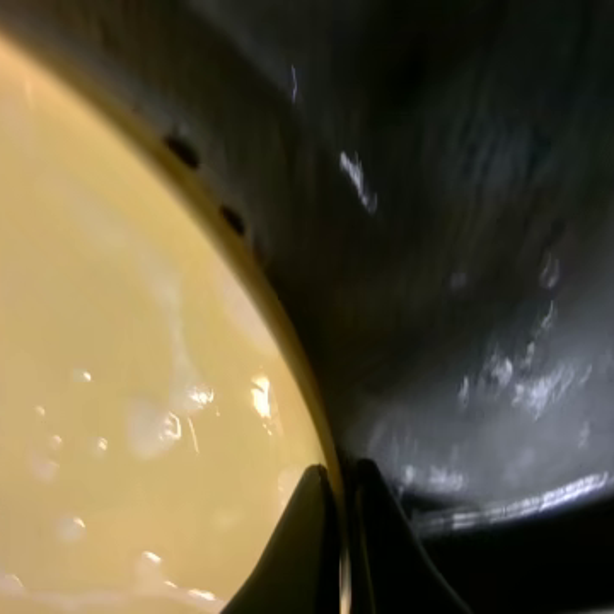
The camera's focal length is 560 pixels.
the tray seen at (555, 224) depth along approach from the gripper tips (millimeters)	9
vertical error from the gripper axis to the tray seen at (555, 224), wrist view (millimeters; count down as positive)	-48
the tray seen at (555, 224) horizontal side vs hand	right
